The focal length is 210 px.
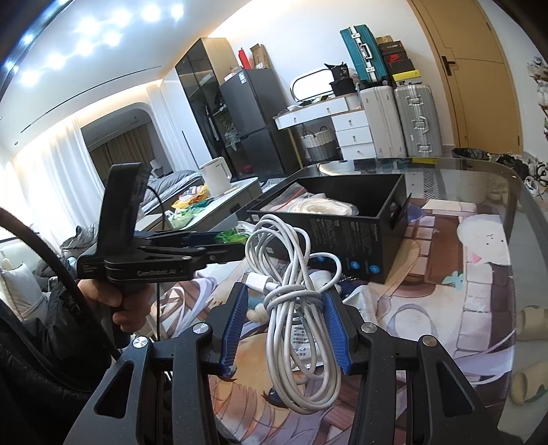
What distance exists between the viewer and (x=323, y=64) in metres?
1.702

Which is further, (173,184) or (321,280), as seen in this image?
(173,184)

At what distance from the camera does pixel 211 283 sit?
0.961 feet

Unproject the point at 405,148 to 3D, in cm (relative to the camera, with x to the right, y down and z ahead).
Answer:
(107.1, -78.8, 152.0)

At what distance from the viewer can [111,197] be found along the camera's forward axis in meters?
0.131

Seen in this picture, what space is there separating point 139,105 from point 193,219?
351.9 cm

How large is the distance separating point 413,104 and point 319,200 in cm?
171.6

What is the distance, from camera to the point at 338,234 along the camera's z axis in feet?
0.633

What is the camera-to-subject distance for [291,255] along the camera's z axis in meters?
0.122

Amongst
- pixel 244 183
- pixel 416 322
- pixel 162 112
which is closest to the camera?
pixel 416 322

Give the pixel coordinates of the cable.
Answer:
(295, 302)

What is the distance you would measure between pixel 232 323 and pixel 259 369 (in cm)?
10.8

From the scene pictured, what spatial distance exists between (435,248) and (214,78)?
3068mm

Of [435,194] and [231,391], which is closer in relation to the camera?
[231,391]

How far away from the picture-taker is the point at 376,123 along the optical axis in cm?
152.1

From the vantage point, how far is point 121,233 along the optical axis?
5.65 inches

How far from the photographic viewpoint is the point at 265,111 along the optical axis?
2064 mm

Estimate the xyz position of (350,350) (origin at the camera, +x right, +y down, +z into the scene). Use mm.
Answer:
(24, 42, 67)
